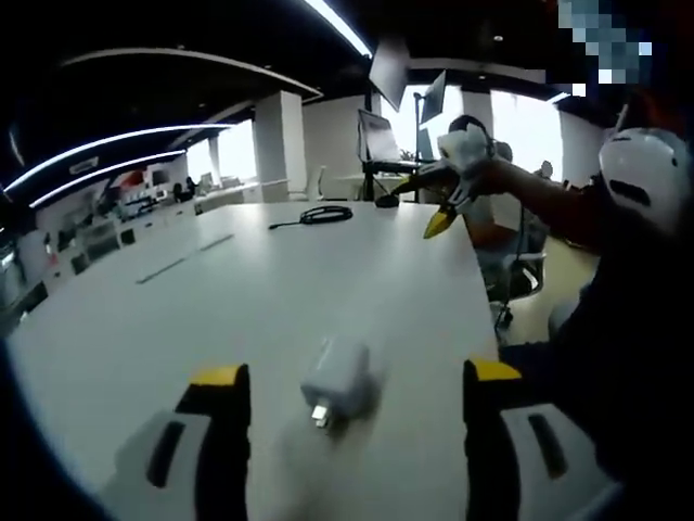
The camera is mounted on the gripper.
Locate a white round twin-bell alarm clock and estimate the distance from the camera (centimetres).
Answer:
I can't answer that: there isn't a white round twin-bell alarm clock in the photo.
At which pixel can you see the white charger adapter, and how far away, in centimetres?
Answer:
<336, 378>, 12.2 cm
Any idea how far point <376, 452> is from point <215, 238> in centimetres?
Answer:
61.0 cm.
